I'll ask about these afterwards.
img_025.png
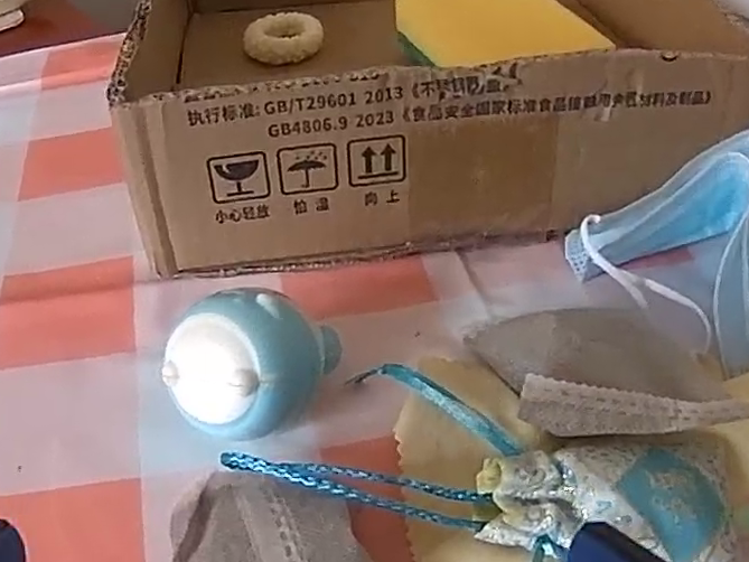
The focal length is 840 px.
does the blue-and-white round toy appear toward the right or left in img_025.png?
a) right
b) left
b

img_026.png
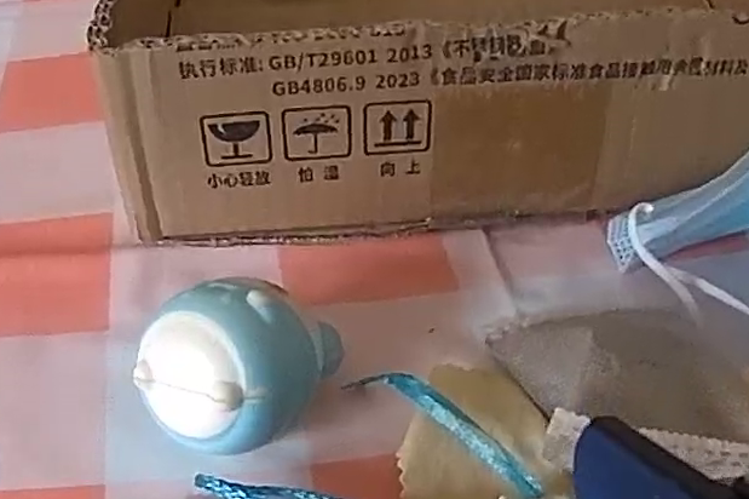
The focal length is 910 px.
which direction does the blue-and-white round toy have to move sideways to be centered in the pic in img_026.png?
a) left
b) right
b

